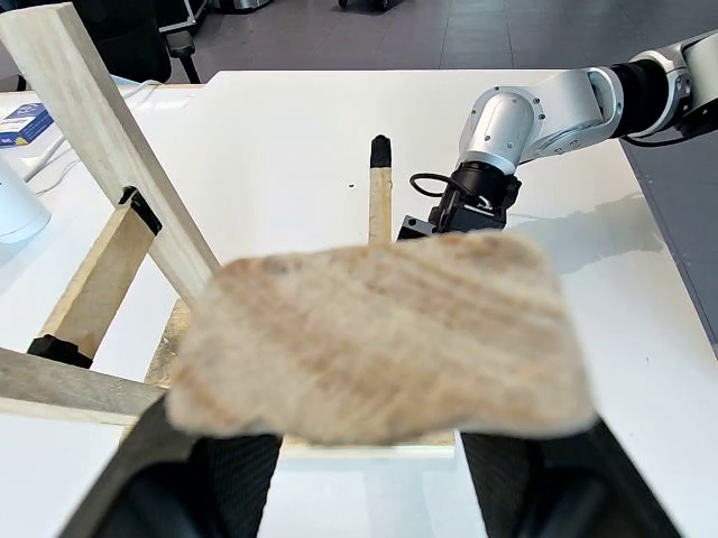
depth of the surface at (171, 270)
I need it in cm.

24.9

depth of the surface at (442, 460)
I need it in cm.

24.3

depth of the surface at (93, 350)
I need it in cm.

17.4

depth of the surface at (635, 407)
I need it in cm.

25.8

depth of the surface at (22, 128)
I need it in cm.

55.7

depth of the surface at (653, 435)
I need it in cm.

24.5

